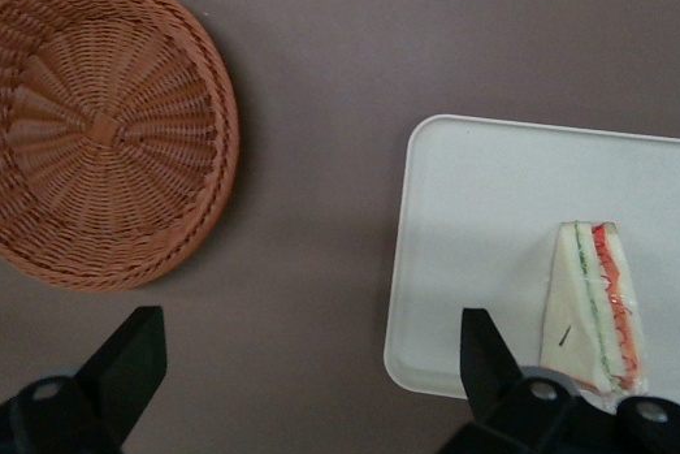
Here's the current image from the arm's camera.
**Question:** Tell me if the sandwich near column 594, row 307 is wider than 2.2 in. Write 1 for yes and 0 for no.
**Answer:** 1

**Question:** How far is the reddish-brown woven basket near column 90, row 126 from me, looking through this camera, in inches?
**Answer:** about 19.4 in

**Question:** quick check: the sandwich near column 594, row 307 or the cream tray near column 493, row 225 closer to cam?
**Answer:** the sandwich

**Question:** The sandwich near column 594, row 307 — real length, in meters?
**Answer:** about 0.146 m

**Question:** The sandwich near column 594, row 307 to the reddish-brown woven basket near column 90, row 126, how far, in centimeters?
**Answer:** about 48.5 cm

